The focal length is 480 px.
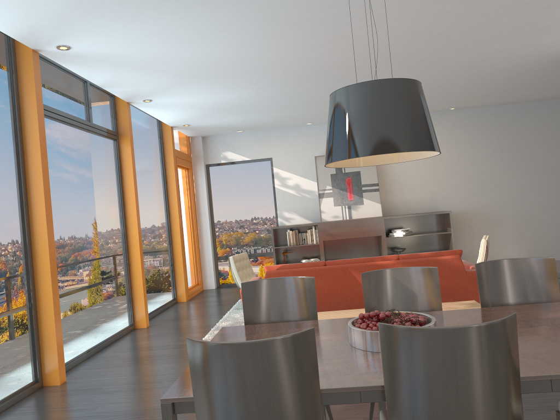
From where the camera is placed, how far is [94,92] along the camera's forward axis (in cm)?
622

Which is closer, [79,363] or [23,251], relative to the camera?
[23,251]

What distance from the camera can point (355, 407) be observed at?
3371 millimetres

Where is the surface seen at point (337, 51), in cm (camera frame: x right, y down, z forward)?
(65, -173, 543)

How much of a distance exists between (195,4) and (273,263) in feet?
22.1

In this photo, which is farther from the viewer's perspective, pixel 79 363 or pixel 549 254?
pixel 549 254

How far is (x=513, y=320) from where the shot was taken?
1653mm

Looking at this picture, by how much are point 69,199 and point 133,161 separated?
1582mm

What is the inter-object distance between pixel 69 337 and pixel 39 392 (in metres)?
0.81

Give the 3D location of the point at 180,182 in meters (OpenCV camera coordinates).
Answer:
(-1.92, -0.45, 9.33)

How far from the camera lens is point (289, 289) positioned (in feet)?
10.5

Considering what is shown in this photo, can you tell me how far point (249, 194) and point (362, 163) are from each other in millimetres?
7494

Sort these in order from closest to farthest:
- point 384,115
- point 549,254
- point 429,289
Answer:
point 384,115 → point 429,289 → point 549,254

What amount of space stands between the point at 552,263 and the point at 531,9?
2980mm

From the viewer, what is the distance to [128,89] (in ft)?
20.3

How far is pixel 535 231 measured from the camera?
9513 millimetres

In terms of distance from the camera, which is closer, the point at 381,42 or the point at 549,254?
the point at 381,42

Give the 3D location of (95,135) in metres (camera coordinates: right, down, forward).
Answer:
(-2.33, -0.88, 6.14)

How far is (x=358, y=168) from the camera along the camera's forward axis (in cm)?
964

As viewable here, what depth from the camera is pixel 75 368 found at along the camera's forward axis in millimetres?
4984

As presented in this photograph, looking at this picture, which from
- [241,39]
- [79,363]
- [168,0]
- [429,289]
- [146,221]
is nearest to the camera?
[429,289]

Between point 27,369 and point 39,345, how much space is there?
23 centimetres

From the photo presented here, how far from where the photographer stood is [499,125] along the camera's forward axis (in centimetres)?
960
